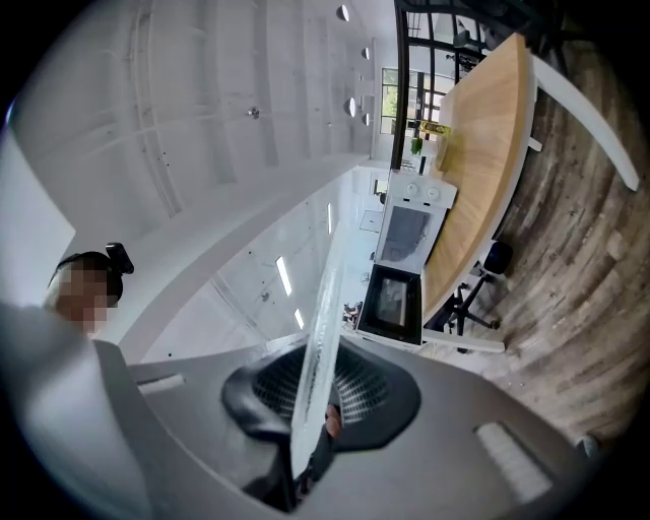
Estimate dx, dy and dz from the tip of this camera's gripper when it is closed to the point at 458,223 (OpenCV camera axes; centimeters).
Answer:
(43.9, -16.4, 29.3)

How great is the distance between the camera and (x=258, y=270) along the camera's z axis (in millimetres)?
3274

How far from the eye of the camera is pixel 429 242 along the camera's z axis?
0.569 m

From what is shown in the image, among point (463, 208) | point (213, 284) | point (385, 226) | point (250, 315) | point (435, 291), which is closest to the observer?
point (463, 208)

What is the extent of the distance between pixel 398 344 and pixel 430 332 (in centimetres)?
40.0

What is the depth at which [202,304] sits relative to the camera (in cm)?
208.4

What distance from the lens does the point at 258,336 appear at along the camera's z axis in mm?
3525

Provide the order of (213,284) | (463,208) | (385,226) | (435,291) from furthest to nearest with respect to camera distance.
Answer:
1. (213,284)
2. (385,226)
3. (435,291)
4. (463,208)

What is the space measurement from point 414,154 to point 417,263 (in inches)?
26.15

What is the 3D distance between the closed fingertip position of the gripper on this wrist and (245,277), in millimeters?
3321

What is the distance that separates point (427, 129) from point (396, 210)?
43.9 cm

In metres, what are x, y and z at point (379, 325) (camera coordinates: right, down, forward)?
(0.188, 0.237, 0.494)

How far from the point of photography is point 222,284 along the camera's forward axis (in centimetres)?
246.0

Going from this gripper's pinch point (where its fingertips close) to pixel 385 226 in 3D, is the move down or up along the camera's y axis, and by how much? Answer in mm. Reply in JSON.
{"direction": "up", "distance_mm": 182}

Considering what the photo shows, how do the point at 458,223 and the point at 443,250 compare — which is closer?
the point at 458,223

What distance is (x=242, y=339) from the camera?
9.868 ft

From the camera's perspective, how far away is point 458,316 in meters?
0.998

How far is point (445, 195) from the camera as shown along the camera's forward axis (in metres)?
0.421

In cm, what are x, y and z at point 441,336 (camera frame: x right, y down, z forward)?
(61.3, 41.8, 64.5)

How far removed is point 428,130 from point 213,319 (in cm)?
351.8

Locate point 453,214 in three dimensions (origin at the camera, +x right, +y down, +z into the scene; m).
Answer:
(0.455, -0.154, 0.441)

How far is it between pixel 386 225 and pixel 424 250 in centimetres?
20.1

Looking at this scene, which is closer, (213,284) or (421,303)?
(421,303)

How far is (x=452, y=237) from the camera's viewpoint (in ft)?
1.419

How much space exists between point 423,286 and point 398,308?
0.564 ft

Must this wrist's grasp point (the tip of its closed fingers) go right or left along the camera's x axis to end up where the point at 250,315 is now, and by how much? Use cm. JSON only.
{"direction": "left", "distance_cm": 174.5}
